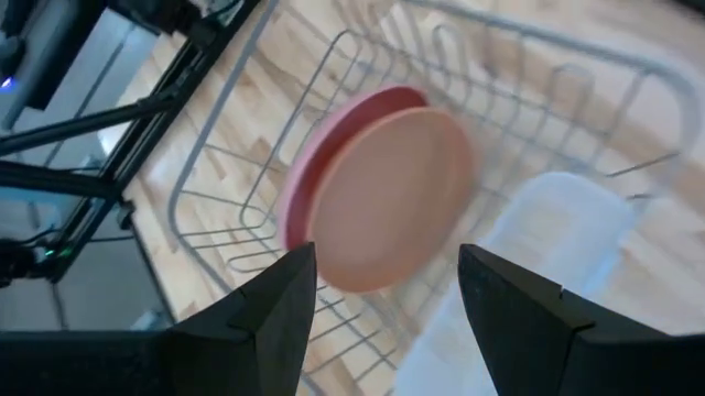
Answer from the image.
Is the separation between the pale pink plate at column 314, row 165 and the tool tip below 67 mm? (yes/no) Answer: No.
